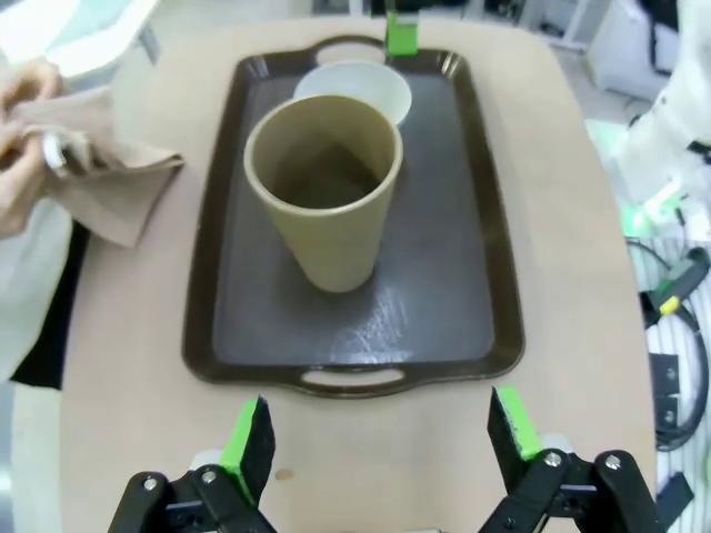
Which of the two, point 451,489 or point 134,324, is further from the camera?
point 134,324

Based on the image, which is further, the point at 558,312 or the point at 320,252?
the point at 558,312

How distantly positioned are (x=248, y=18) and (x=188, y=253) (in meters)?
2.169

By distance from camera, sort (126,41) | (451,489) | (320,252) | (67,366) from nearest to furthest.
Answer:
(320,252) → (451,489) → (67,366) → (126,41)

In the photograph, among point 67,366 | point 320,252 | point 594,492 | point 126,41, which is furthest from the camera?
point 126,41

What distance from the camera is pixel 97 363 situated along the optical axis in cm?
33.5

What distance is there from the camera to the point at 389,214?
1.266 ft

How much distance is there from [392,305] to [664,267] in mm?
501

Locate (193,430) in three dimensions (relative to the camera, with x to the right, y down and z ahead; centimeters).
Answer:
(-14.0, 13.7, 31.4)

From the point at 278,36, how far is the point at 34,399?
63.33 inches

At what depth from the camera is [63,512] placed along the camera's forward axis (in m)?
0.276

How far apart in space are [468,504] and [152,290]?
0.348 metres

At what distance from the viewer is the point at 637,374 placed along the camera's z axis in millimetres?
323

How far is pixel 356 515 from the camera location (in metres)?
0.288

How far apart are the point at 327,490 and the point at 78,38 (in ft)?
2.994

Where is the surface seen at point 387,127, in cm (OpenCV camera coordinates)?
(1.9, -8.5, 22.5)

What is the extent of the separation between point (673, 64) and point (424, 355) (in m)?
2.106

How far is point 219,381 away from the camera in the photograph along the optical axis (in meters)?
0.312

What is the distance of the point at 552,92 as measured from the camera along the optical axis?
1.520 feet

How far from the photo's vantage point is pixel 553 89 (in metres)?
0.466

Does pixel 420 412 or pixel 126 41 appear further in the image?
pixel 126 41

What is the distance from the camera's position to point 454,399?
12.75 inches

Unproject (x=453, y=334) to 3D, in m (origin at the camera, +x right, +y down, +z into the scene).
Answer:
(0.085, 0.054, 0.341)
